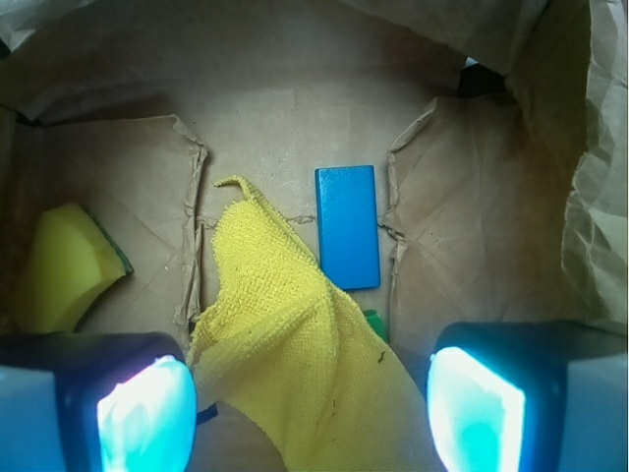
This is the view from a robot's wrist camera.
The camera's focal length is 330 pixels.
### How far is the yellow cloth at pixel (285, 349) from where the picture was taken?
It's roughly 13.8 cm from the lens.

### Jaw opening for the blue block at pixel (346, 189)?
Around 2.9 cm across.

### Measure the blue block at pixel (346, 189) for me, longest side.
Roughly 6.1 cm at its longest.

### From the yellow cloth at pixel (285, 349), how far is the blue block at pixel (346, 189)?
Somewhere around 8.1 cm.

